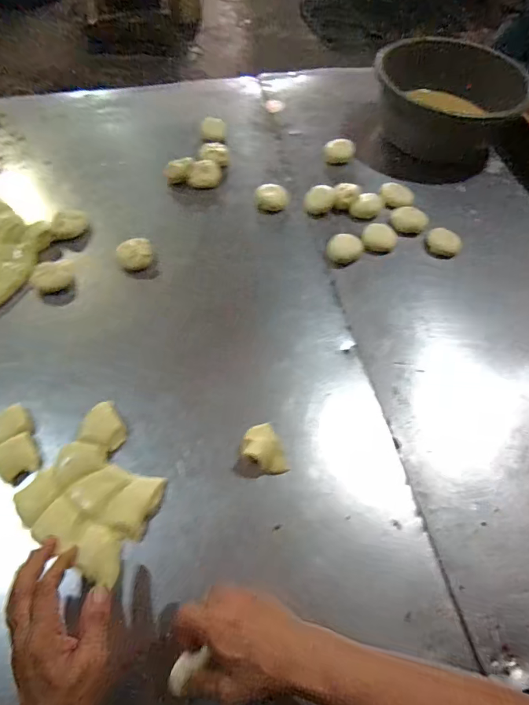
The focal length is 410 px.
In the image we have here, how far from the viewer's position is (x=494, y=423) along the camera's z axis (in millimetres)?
546

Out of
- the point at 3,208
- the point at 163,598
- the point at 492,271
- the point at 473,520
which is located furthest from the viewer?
the point at 3,208

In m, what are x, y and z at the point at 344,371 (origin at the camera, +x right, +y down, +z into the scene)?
(0.114, 0.028, 0.586)

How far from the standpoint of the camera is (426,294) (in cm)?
65.8

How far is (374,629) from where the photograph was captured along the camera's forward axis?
43.1 centimetres

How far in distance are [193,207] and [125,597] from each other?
1.983ft

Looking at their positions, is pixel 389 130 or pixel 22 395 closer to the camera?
pixel 22 395

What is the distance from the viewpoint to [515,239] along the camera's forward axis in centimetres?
72.0

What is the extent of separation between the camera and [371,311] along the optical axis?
636 mm

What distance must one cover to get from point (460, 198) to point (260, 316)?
0.460 m

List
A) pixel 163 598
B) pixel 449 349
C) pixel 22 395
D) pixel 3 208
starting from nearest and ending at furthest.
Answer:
pixel 163 598
pixel 22 395
pixel 449 349
pixel 3 208

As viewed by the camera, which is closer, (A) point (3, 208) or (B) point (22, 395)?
(B) point (22, 395)

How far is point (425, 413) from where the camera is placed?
56.0 cm

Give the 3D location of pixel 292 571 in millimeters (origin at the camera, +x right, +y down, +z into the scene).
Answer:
(31, 245, 460)

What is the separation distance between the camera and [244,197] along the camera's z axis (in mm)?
770

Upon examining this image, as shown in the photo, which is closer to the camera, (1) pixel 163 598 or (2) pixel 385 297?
(1) pixel 163 598

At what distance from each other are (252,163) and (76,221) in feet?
1.182

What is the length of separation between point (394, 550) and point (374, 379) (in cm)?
22.1

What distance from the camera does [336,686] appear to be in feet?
1.012

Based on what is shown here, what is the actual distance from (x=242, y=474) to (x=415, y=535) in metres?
0.213

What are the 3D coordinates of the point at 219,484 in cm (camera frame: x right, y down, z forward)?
(-5.4, 15.9, 49.7)

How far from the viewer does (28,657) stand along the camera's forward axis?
330 mm

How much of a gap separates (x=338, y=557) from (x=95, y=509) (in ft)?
0.925
